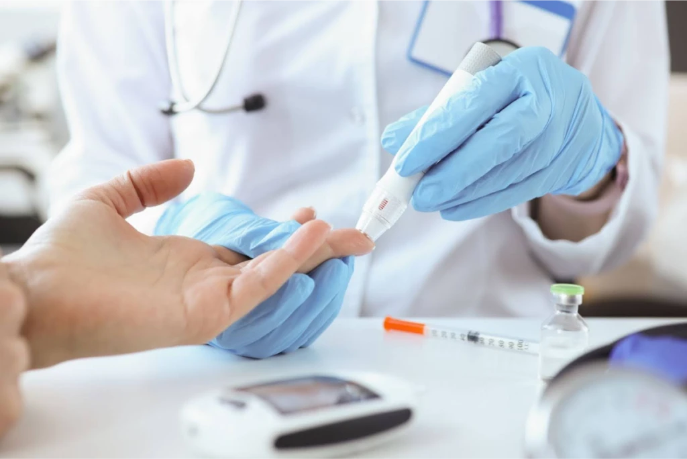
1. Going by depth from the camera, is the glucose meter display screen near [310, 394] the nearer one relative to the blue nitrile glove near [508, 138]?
Yep.
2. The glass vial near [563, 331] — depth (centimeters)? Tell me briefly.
Close to 48.2 cm.
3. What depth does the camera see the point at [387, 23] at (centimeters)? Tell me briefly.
I'd estimate 63.4 cm.
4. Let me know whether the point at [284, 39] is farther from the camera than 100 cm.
Nope.
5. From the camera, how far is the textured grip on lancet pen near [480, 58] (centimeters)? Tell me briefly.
51.9 cm, roughly.
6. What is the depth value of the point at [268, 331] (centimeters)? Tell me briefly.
Roughly 47.9 cm.
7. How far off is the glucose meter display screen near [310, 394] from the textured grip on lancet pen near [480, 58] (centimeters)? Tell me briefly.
Approximately 21.6 cm.
